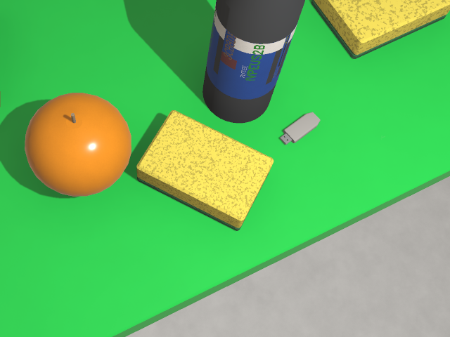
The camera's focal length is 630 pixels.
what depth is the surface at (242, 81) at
478 mm
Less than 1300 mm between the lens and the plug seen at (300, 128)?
yes
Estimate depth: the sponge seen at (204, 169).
487 mm
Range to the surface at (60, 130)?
438 mm
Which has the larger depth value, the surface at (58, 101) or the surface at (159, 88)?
the surface at (159, 88)
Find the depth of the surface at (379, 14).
570 mm
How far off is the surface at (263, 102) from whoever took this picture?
519 mm
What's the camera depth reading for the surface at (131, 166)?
510 mm
